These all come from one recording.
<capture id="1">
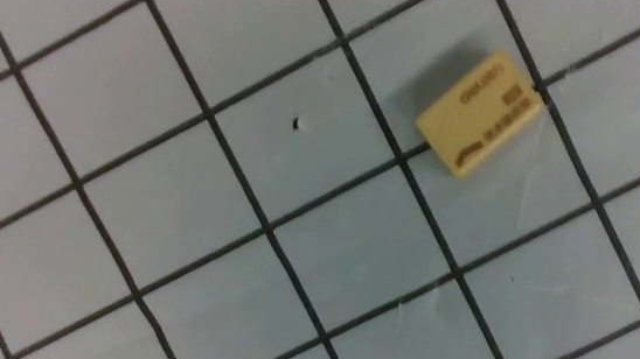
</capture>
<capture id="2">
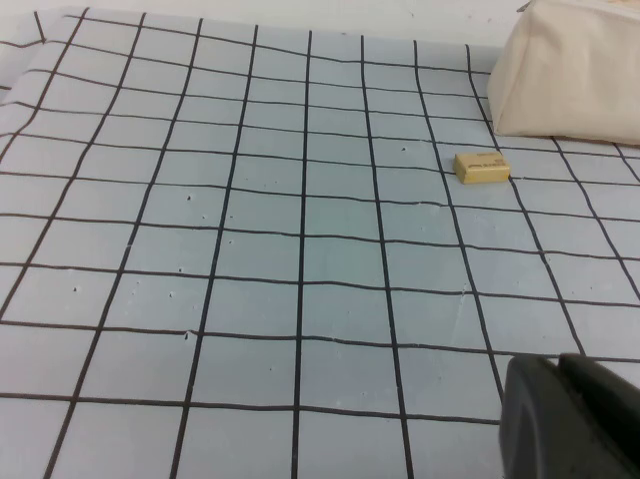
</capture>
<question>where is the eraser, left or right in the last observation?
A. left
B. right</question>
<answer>B</answer>
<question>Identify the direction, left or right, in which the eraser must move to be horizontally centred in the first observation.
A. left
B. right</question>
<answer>A</answer>
